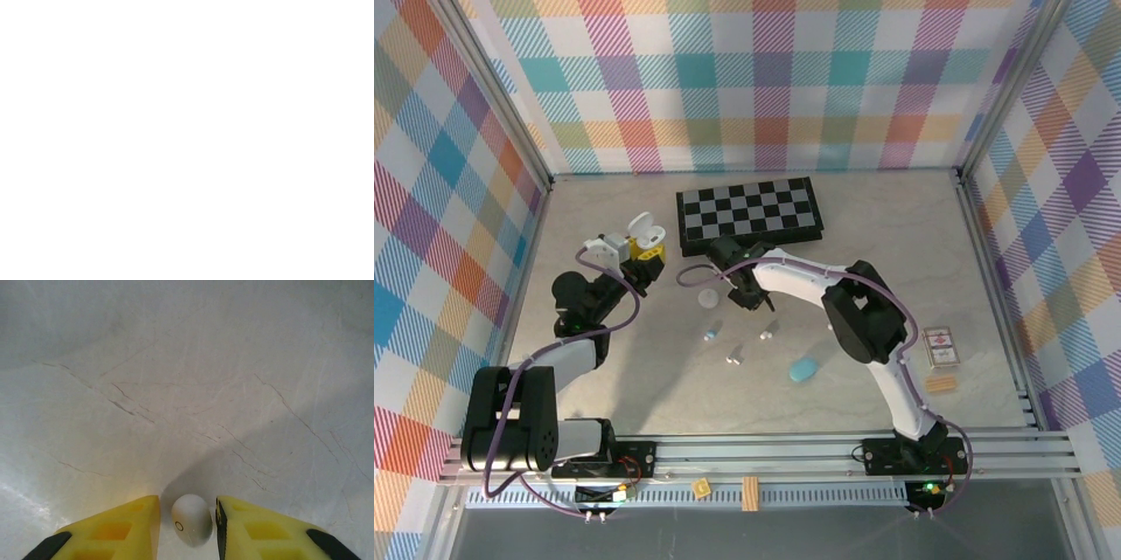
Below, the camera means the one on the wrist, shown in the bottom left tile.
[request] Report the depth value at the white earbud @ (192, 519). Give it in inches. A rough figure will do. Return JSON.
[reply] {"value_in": 3}
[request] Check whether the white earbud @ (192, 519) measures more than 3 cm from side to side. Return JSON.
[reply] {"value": false}
